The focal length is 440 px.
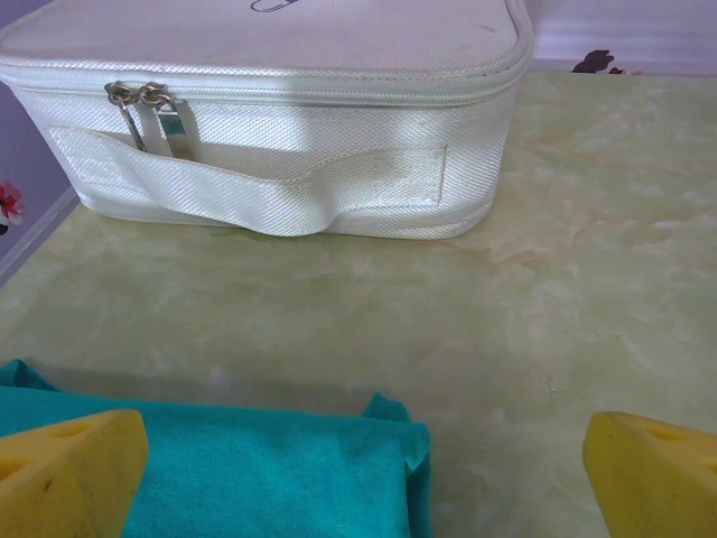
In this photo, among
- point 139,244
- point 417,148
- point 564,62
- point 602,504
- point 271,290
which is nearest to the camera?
point 602,504

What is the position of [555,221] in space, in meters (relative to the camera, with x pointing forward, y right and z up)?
(0.244, 0.109, 0.026)

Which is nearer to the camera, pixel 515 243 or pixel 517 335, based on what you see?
pixel 517 335

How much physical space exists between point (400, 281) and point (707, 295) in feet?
0.47

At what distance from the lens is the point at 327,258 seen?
0.23 m

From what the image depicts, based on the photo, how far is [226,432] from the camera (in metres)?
0.13

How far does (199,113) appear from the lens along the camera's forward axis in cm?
18.7

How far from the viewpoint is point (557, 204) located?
9.95 inches

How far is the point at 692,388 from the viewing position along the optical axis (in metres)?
0.17

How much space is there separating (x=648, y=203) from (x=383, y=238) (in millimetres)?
154

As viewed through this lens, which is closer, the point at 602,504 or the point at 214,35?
the point at 602,504

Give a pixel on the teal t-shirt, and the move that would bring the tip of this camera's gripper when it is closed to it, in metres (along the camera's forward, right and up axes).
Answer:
[224,471], offset (0.031, -0.040, -0.029)

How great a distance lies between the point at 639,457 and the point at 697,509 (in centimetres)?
1.3

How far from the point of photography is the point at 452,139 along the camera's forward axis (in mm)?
188

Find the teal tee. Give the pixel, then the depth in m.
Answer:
(247,471), 0.126 m

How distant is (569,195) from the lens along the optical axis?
0.26 metres

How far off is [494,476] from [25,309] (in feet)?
0.75

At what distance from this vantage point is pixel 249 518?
12.2 centimetres

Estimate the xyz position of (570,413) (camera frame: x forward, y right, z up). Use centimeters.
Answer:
(17.0, 8.3, -5.6)
